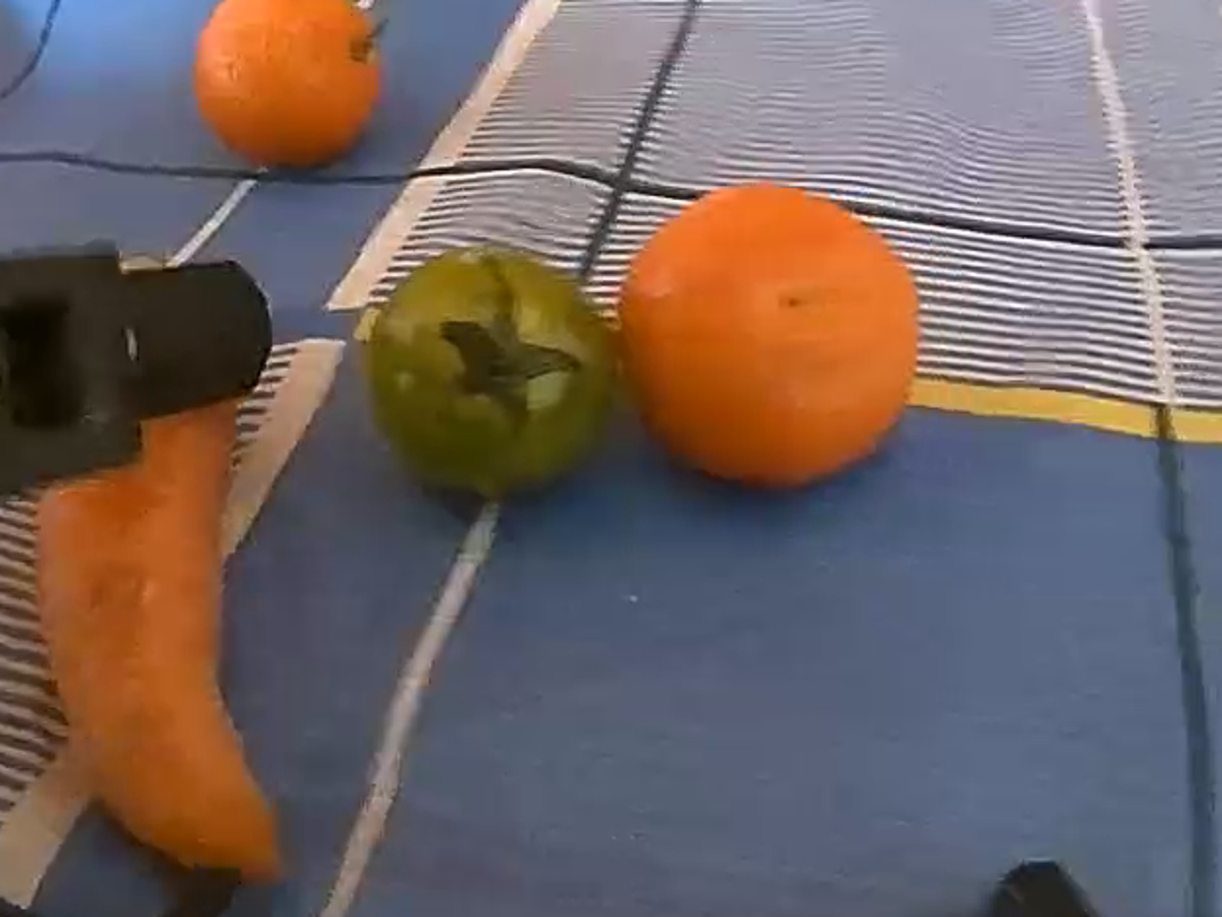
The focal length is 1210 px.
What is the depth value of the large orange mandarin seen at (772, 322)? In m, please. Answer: Maybe 0.144 metres.
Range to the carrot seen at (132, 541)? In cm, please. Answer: That's 13.4 centimetres.
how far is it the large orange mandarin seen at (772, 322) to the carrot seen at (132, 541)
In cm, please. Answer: The distance is about 8.1 centimetres.
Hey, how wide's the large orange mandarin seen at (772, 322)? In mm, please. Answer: Around 37 millimetres, I'd say.
